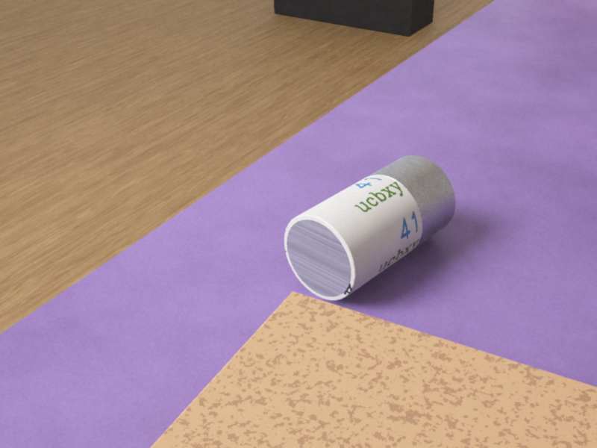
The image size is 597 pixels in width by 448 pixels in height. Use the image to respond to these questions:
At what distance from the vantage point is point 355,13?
2.755 metres

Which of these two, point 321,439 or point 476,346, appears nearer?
point 321,439

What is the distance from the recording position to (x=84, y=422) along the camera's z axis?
0.175 m

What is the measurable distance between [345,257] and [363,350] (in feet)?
0.144

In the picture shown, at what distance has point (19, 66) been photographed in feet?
8.010

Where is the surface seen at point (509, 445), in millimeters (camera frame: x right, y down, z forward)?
(38, 40, 138)

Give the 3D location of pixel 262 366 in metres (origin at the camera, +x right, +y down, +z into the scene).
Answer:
(-0.007, 0.029, 0.156)

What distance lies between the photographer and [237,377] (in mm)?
154

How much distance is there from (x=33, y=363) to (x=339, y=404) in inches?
3.45

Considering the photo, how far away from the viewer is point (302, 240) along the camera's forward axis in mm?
210

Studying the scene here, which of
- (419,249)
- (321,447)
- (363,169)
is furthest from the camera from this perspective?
(363,169)

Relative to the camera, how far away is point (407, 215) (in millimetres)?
215

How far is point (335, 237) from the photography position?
20.0 centimetres

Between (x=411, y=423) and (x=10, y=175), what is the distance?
5.879 feet

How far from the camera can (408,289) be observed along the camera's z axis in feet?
0.717

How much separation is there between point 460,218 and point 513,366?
10.2 centimetres

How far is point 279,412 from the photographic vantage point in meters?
0.145

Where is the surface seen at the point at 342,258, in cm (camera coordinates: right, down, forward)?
(1.2, 0.9, 20.2)

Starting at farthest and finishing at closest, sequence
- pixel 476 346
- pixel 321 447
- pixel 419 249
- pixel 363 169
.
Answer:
pixel 363 169
pixel 419 249
pixel 476 346
pixel 321 447

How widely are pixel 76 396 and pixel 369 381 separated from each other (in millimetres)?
74

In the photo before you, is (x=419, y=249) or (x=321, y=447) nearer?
(x=321, y=447)

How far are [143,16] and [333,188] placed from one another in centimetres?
283.8
